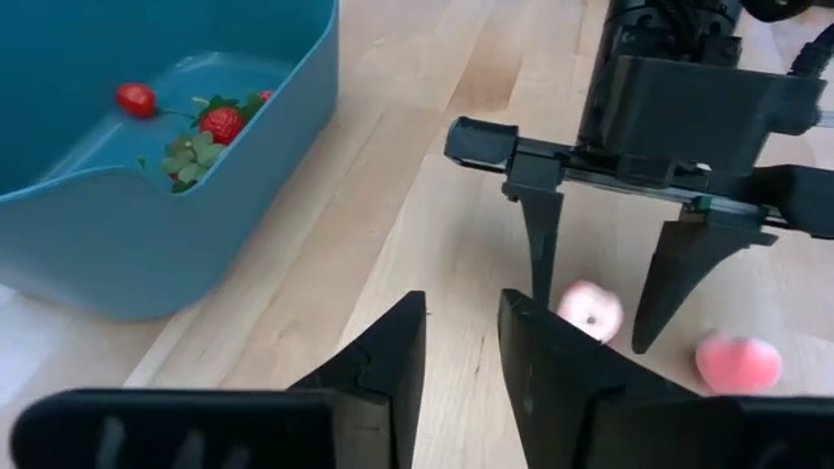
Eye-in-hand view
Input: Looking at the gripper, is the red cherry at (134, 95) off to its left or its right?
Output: Left
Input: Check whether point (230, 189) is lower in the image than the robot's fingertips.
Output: No
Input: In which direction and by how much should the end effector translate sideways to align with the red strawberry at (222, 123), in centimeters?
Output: 14.6 cm to the left
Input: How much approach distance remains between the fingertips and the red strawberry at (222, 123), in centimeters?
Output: 19.8 cm
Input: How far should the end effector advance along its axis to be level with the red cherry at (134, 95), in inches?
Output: 9.3 in
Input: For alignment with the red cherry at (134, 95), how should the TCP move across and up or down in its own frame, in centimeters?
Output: 22.7 cm to the left, then 4.9 cm up
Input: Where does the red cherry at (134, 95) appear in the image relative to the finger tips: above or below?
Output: Above
